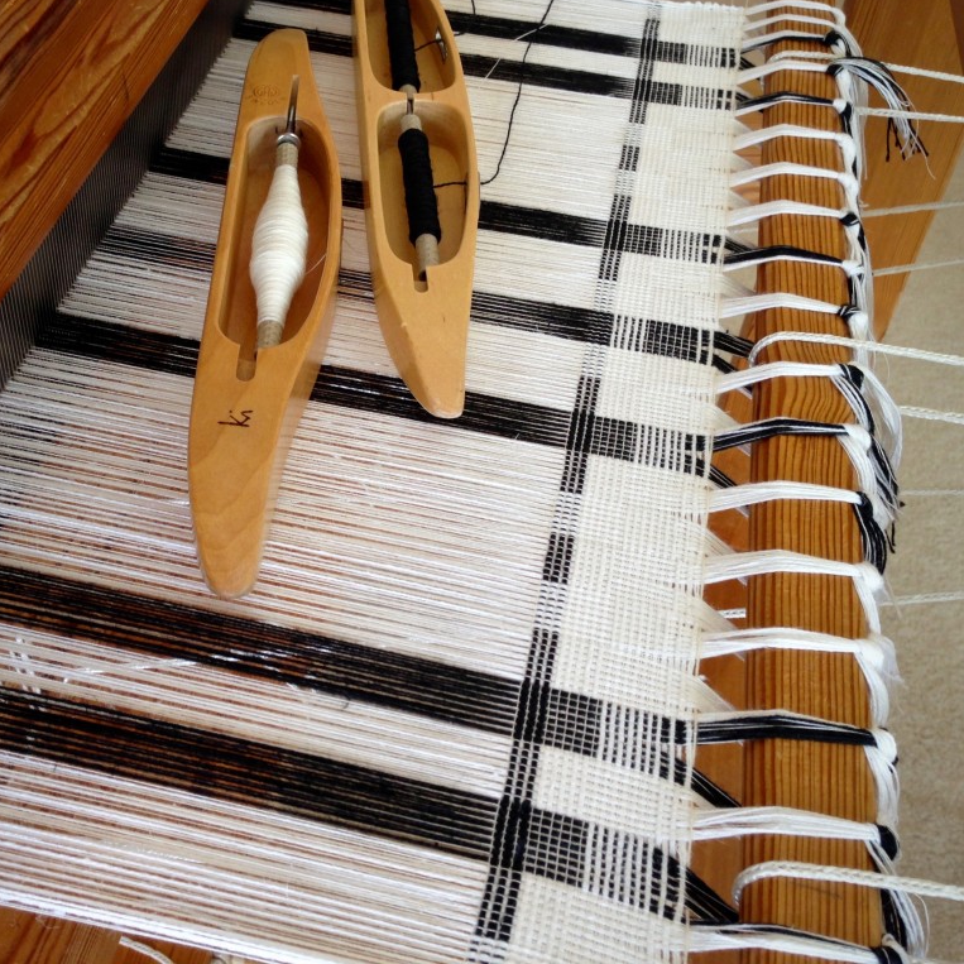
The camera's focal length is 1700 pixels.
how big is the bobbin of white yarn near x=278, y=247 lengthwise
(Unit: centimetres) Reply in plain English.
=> Measured along its longest side, the bobbin of white yarn near x=278, y=247 is about 10.6 cm.
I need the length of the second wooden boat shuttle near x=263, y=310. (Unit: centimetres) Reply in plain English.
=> The estimate for the length of the second wooden boat shuttle near x=263, y=310 is 28.3 cm.
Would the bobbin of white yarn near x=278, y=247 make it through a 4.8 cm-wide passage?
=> yep
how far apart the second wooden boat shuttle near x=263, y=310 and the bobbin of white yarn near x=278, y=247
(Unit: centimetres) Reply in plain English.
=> In the real scene, the second wooden boat shuttle near x=263, y=310 and the bobbin of white yarn near x=278, y=247 are separated by 3.5 cm, point to point.
